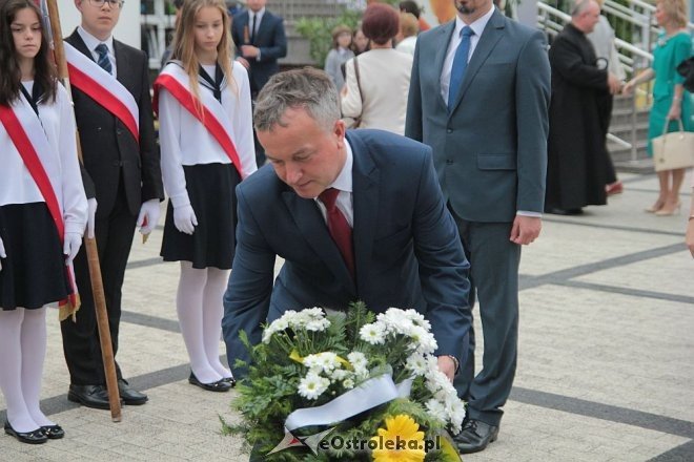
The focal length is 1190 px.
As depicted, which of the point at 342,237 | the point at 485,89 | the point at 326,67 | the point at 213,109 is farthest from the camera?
the point at 326,67

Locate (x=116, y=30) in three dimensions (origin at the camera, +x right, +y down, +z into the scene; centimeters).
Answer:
(-223, -193, 1146)

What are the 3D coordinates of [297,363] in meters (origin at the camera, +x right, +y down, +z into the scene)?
(-0.12, 0.32, 2.90)

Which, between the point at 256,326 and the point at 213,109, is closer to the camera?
the point at 256,326

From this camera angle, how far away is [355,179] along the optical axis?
3262 millimetres

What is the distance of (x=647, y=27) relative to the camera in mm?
18375

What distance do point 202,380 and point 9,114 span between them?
171 centimetres

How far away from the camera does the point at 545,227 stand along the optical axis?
11383mm

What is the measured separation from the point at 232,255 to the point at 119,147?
0.84m

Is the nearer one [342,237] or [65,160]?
[342,237]

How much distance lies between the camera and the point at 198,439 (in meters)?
5.08

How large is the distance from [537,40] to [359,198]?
1.90 metres

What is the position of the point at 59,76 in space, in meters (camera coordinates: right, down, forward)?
(-1.24, -0.67, 5.12)

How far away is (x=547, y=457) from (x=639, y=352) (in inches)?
77.0

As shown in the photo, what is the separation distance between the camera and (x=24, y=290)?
5.00 m

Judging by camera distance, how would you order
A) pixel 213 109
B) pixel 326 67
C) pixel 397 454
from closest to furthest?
pixel 397 454 < pixel 213 109 < pixel 326 67

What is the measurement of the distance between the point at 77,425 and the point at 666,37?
823 cm

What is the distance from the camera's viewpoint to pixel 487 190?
494 cm

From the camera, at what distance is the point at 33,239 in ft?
16.3

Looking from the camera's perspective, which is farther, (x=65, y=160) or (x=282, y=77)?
(x=65, y=160)

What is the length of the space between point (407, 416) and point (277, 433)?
34 centimetres

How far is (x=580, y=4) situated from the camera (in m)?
11.6

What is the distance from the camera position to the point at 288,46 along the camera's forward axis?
2003 centimetres
